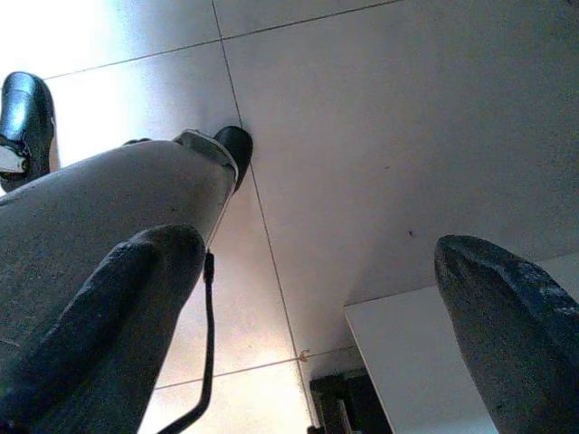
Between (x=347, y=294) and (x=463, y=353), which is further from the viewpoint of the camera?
(x=347, y=294)

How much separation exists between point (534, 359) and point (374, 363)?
1.522 feet

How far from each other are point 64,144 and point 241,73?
30.5 cm

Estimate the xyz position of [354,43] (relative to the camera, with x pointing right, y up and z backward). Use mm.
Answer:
(101, 264, -572)

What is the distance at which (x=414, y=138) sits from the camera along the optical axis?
2.009 feet

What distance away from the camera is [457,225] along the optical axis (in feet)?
2.13

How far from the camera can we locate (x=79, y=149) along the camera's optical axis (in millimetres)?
589

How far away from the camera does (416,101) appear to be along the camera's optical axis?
597 millimetres

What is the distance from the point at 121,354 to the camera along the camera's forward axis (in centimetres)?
6.5

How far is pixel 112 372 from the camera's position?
0.205ft

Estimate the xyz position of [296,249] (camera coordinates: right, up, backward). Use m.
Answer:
(0.012, -0.065, -0.654)

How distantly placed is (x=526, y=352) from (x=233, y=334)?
651 mm

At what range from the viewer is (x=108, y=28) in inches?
21.86

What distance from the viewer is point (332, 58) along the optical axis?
1.890 ft

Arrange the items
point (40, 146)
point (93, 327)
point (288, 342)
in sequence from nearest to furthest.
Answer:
point (93, 327) < point (40, 146) < point (288, 342)

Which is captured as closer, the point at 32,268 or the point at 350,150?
the point at 32,268

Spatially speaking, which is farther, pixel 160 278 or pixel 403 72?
pixel 403 72

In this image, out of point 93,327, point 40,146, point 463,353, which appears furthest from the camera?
point 40,146

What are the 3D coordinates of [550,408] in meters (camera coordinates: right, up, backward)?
(0.043, -0.033, -0.061)

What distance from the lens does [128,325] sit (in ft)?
0.21

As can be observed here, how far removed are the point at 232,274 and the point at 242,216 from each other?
104mm

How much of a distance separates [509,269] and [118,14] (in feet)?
2.12

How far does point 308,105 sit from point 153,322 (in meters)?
0.55
